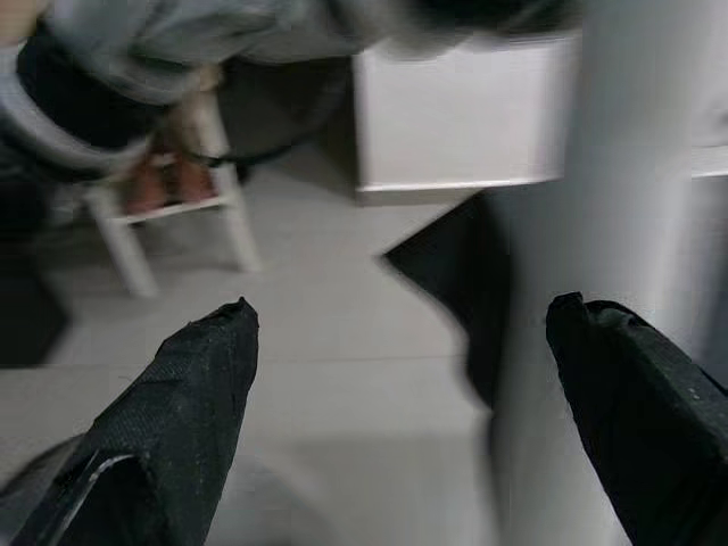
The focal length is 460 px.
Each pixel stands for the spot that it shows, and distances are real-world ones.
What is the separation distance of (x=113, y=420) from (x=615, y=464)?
78 millimetres

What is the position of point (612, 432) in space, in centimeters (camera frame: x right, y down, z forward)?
(4.1, 2.8, 7.6)

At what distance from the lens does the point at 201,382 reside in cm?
7.3

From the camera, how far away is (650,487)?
6.7cm

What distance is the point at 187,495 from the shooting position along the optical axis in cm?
6.7

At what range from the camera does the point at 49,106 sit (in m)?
0.20

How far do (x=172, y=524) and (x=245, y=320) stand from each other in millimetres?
41

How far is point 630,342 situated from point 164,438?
0.236 feet

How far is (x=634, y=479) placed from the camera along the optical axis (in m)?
0.07

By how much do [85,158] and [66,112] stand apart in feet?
0.07

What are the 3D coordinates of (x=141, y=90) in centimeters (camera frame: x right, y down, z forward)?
(-9.4, -7.4, 19.4)

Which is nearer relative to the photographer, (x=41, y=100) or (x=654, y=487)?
(x=654, y=487)

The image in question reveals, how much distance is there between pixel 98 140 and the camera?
0.679 feet

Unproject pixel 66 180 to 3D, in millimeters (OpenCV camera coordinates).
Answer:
(-143, -41, 221)

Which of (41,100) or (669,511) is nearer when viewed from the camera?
(669,511)

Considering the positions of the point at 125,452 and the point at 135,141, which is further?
the point at 135,141

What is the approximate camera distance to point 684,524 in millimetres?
62

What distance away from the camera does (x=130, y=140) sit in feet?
0.70

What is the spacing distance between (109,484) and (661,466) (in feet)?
0.24

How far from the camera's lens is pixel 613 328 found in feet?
0.26

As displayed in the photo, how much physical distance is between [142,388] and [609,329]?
78mm
